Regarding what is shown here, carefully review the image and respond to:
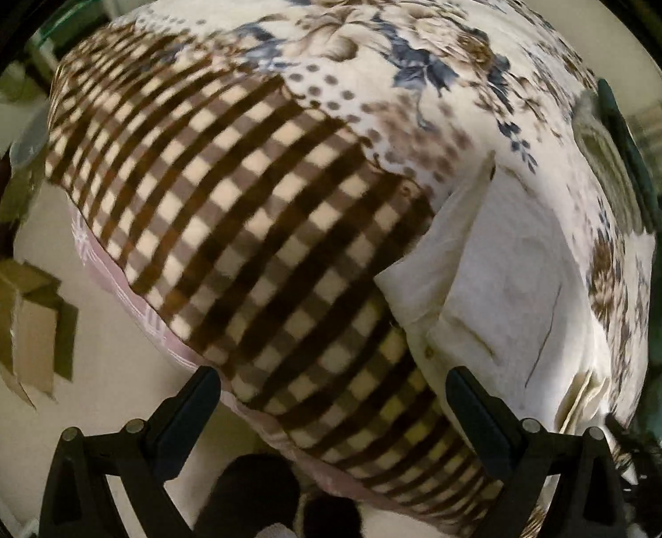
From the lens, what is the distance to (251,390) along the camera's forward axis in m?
0.169

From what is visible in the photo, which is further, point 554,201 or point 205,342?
point 554,201

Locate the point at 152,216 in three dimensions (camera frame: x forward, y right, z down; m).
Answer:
(0.164, -0.126, -0.039)

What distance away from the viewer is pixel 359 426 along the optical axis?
17.4cm

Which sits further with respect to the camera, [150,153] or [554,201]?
[554,201]

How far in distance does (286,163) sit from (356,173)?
1.94 inches

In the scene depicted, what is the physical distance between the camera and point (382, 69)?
8.12 inches

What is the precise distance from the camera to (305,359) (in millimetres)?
172

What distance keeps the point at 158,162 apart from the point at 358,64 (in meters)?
0.191

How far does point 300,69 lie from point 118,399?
80.8cm

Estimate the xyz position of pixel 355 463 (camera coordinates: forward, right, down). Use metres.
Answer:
(0.176, 0.019, 0.152)

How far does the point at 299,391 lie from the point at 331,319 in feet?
0.177

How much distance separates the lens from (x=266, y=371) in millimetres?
169

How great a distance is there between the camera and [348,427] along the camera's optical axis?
0.173 metres

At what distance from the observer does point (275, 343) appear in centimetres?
17.0

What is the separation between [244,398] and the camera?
17.1 centimetres

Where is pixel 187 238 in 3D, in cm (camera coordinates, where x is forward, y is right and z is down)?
(16.4, -9.4, -2.1)

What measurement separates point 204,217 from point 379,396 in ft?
0.562

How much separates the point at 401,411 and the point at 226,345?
0.134 m

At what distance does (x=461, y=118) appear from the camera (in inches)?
8.25
